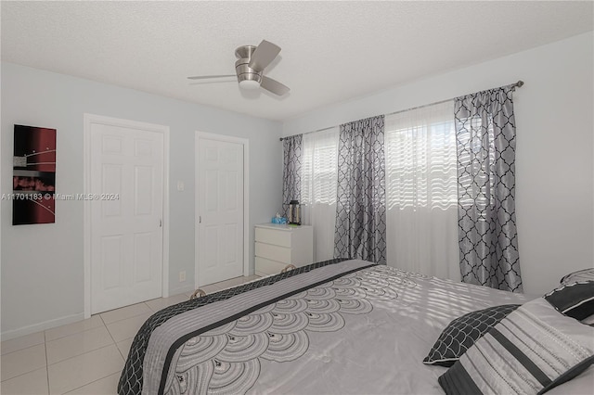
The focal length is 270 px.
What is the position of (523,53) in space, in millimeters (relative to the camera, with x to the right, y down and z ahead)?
(2006, -1276, 2385)

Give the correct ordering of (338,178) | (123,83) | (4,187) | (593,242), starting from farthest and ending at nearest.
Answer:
(338,178) > (123,83) > (4,187) > (593,242)

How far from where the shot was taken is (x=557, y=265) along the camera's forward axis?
2244 millimetres

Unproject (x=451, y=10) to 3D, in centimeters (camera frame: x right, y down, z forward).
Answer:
(106, -128, 184)

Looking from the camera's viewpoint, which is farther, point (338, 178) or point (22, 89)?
point (338, 178)

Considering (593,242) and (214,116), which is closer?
(593,242)

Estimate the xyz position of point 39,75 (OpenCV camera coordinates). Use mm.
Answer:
(-2506, -1187, 2625)

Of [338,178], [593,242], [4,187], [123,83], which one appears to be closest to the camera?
[593,242]

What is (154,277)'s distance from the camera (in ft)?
11.2

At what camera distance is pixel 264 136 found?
14.7ft

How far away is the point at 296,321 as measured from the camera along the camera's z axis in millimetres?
1429

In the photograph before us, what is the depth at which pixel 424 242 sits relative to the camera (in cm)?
296

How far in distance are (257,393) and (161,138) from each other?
129 inches

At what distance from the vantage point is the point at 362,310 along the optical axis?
158 cm

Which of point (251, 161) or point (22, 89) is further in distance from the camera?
point (251, 161)

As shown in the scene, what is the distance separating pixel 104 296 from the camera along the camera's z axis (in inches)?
120

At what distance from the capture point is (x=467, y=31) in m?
2.09

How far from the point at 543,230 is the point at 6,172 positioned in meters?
4.80

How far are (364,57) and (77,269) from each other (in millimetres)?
3610

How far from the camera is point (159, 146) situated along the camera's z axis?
11.2ft

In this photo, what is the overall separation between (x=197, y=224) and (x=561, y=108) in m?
4.04

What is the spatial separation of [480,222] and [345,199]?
1.57m

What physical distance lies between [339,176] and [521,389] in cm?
309
